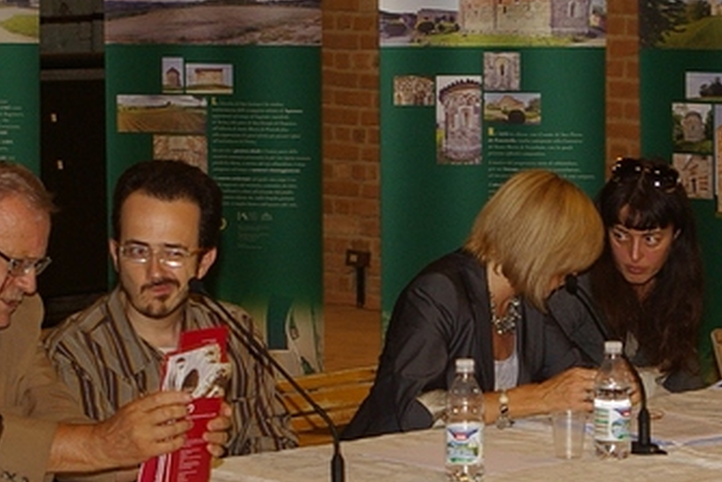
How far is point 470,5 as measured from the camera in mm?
7405

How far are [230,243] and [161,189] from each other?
3.68m

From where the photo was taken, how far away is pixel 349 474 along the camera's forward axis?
12.2 ft

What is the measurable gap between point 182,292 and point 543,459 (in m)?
0.73

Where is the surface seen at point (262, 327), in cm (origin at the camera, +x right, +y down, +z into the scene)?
(-35, 30, 757)

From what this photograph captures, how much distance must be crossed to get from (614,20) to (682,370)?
496 cm

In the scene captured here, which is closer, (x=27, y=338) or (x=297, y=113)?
(x=27, y=338)

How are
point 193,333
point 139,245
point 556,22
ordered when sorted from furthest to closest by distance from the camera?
point 556,22 > point 139,245 > point 193,333

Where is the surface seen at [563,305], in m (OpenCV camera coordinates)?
(0.46, 0.15, 4.87)

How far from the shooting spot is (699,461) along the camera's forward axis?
12.6 feet

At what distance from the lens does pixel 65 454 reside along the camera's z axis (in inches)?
132

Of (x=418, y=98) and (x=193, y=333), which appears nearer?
(x=193, y=333)

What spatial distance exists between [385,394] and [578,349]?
56cm

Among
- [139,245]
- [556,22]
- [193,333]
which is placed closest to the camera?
[193,333]

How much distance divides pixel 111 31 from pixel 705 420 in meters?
3.94

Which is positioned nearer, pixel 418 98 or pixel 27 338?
pixel 27 338

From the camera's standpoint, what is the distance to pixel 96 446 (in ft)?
11.0

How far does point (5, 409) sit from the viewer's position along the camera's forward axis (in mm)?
3660

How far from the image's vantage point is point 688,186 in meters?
7.62

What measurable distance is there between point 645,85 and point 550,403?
144 inches

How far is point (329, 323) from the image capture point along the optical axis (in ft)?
34.3

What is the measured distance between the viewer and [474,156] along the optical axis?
24.2 feet

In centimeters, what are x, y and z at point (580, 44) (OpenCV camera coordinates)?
(75, -67, 729)
